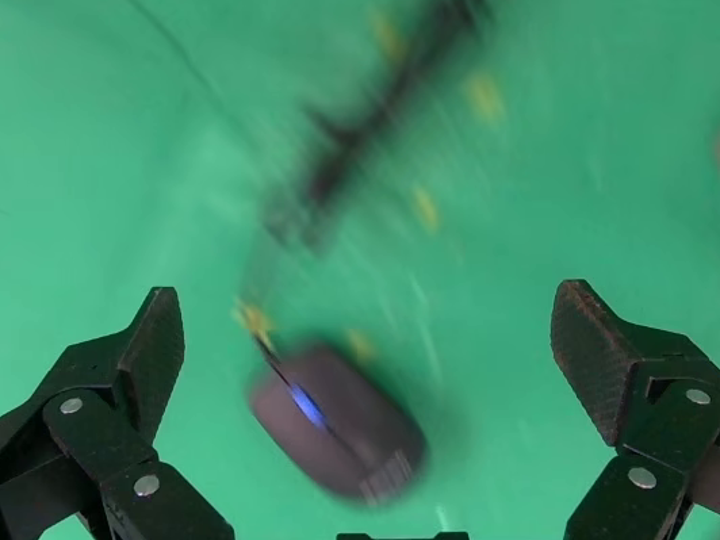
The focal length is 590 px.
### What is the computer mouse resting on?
A green surface

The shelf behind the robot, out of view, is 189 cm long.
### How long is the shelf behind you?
The shelf behind me is 189 cm long.

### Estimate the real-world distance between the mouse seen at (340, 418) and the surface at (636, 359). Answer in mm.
About 224 mm.

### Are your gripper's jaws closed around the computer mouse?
No, the jaws are open and not holding the mouse.

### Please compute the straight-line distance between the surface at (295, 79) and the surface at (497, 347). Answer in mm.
Roughly 180 mm.

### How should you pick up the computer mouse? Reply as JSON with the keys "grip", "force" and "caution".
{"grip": "close the jaws on opposite sides of the body", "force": "gentle", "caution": "avoid pressing the scroll wheel or pulling on the cable"}

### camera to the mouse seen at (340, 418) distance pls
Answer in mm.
319 mm, roughly.

